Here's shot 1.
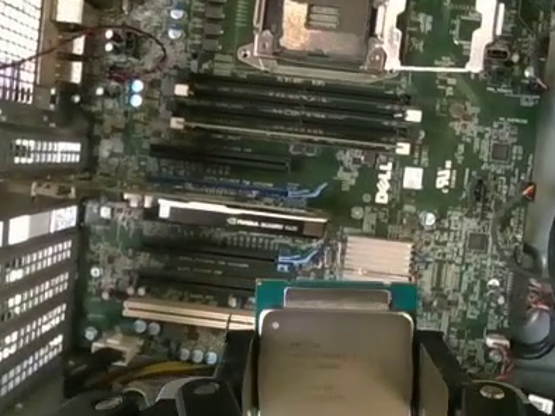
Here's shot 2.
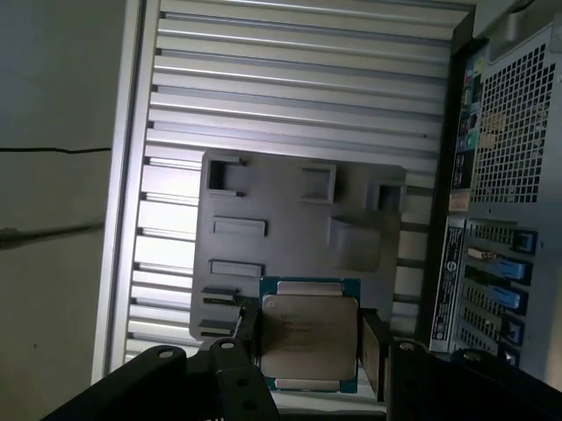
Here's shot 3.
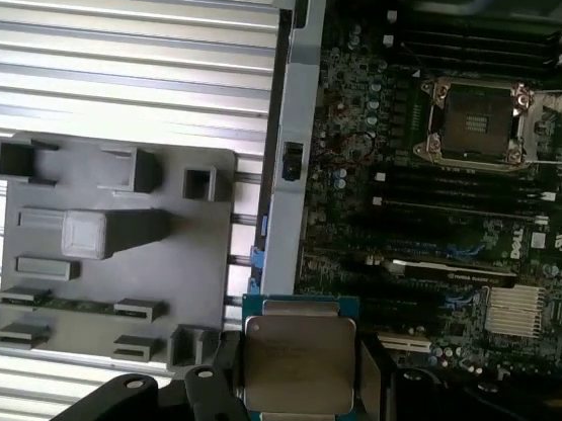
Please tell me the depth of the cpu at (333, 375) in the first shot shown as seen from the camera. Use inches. The depth is 6.2 inches.
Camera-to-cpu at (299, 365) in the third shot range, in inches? It's 6.1 inches away.
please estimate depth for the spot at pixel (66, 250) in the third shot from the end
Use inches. Looks like 13.9 inches.
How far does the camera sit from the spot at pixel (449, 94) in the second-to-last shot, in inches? 13.8 inches or so.
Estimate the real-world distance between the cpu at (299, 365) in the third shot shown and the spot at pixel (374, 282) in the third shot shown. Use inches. roughly 8.5 inches
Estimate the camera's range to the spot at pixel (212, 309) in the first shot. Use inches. About 14.0 inches.
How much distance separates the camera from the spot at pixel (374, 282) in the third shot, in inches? 14.0 inches, roughly.
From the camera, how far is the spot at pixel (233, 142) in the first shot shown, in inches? About 14.0 inches.
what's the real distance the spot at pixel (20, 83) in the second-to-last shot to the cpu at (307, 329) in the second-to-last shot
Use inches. About 60.6 inches.
